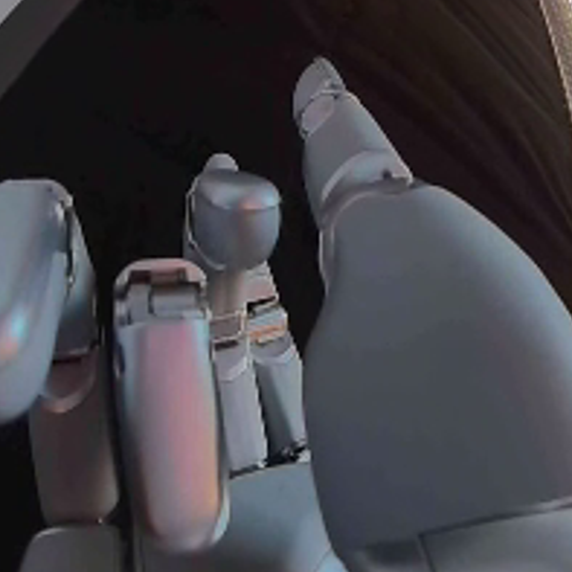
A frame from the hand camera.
- the surface at (422, 10) or the surface at (42, 36) farther away: the surface at (422, 10)
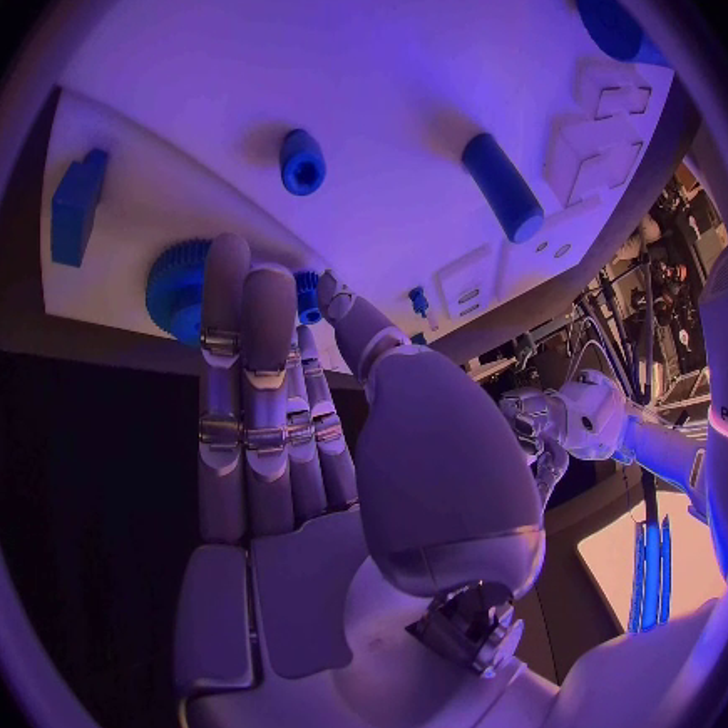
- the surface at (188, 313) or the surface at (338, 377) farther away: the surface at (338, 377)
